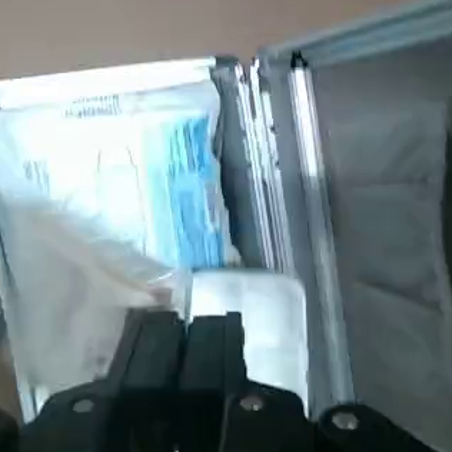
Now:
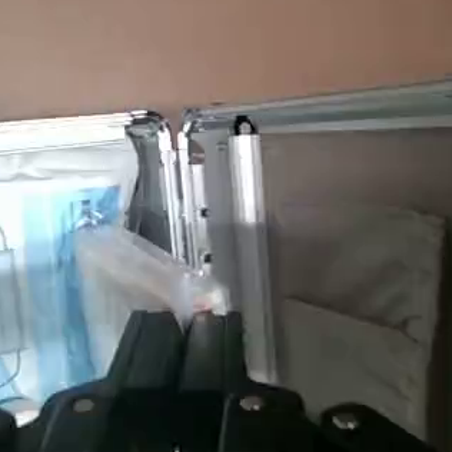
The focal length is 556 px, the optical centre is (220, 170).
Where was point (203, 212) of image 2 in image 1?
[272, 128]
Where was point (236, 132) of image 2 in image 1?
[293, 67]
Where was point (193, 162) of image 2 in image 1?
[263, 91]
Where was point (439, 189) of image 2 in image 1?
[442, 80]
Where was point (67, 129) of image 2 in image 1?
[170, 73]
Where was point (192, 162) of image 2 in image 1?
[262, 91]
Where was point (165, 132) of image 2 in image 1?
[239, 68]
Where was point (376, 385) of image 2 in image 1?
[409, 229]
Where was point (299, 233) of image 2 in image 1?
[346, 137]
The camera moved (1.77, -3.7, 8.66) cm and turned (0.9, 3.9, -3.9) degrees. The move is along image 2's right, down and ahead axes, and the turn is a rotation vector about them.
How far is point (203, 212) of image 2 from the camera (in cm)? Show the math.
In image 1: (272, 128)
Lens distortion: small
Corrected for the turn = (272, 128) rotated by (-0.9, -3.9, 3.9) degrees = (236, 139)
Disparity in y = 139 − 212 = -73 px
Pixels from centre = 139 − 170 = -31 px
Depth = (focal length × move down − pixels from centre × move ahead) ÷ disparity = (556 × (-3.7) − (-31) × 8.66) ÷ (-73) = (-2057.2 − (-268.46)) ÷ (-73) = -1788.74 ÷ (-73) = 24.5 cm
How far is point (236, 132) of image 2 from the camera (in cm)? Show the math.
In image 1: (293, 67)
Lens distortion: small
Corrected for the turn = (293, 67) rotated by (-0.9, -3.9, 3.9) degrees = (261, 81)
Disparity in y = 81 − 132 = -51 px
Pixels from centre = 81 − 170 = -89 px
Depth = (focal length × move down − pixels from centre × move ahead) ÷ disparity = (556 × (-3.7) − (-89) × 8.66) ÷ (-51) = (-2057.2 − (-770.74)) ÷ (-51) = -1286.46 ÷ (-51) = 25.2 cm
